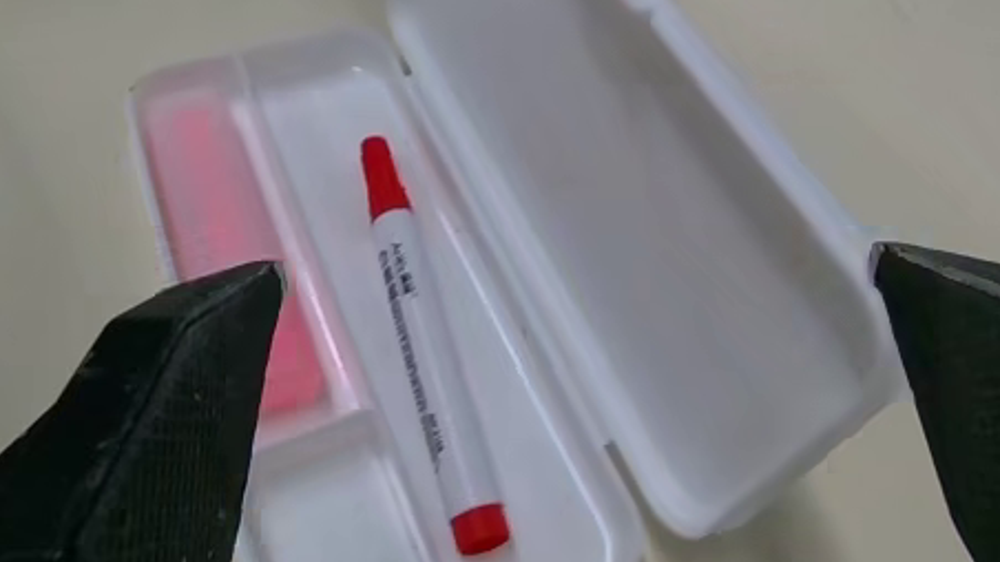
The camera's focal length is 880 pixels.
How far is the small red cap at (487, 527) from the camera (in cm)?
20.8
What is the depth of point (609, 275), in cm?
22.0
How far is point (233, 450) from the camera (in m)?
0.086
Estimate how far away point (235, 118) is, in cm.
28.0
